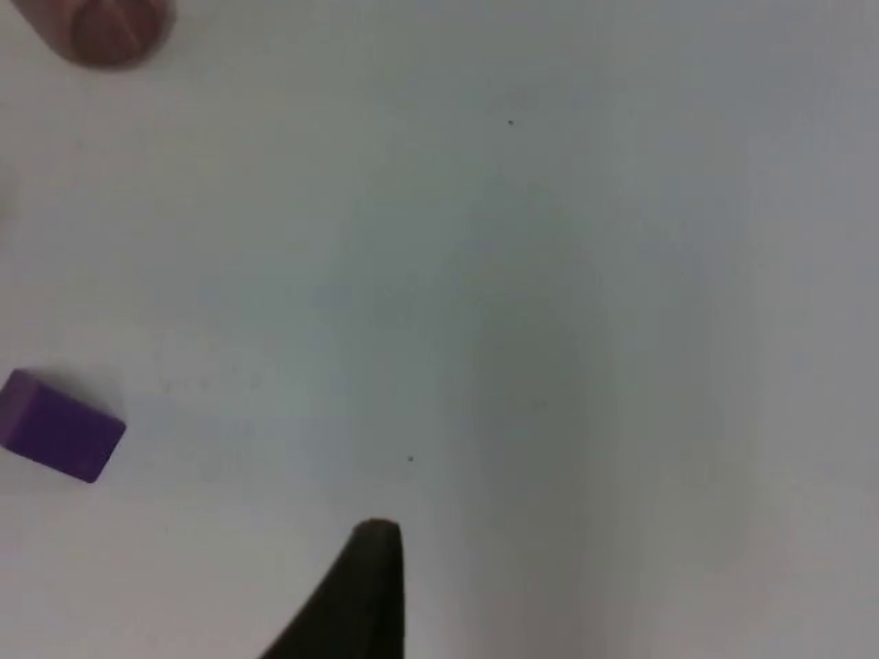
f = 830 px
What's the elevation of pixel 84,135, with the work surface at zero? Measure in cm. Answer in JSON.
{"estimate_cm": 0.0}
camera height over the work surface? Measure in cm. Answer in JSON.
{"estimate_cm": 37.0}
